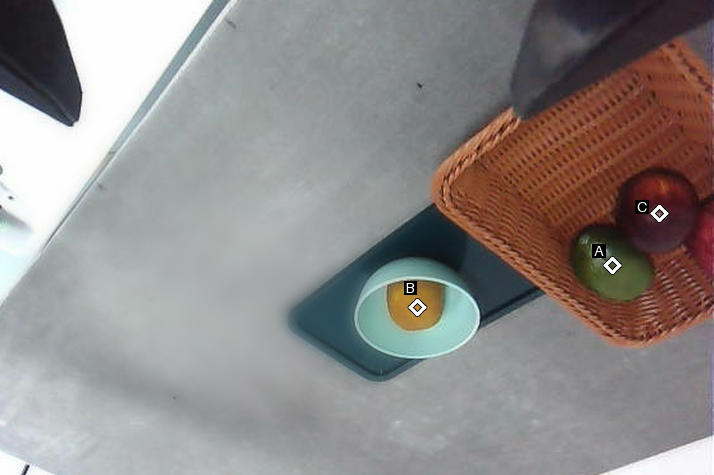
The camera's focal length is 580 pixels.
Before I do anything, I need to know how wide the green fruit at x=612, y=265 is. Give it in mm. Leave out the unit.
50

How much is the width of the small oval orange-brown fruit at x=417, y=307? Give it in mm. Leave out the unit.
54

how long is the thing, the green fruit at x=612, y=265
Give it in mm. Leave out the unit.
75

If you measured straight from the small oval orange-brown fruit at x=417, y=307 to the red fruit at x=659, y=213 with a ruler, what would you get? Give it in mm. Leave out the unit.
219

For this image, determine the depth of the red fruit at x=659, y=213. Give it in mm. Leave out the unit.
459

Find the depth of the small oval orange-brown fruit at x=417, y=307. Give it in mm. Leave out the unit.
574

